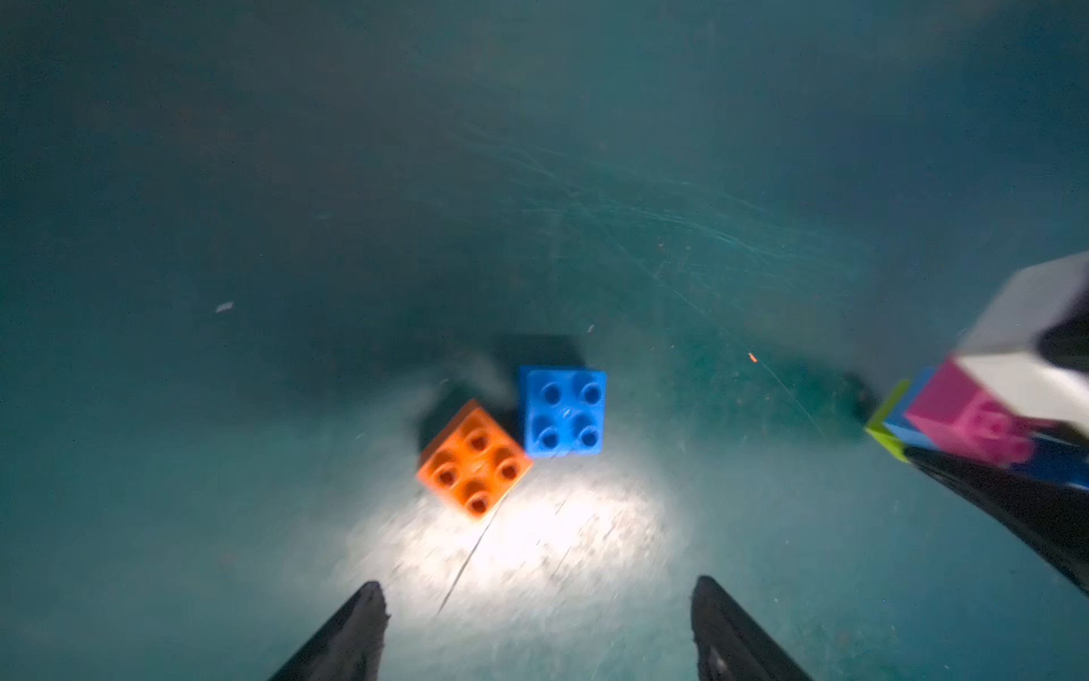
Which is closer to the camera if you compare the lime green brick at (883, 424) and the pink brick at (966, 421)?
=> The pink brick is closer to the camera.
is the dark blue brick at (563, 410) thinner than 2 centimetres across
Answer yes or no.
=> no
What's the range from the camera to the dark blue brick at (563, 410)?
=> It's 14.4 centimetres away.
what depth is the orange brick at (474, 458) at
=> Approximately 14.1 centimetres.
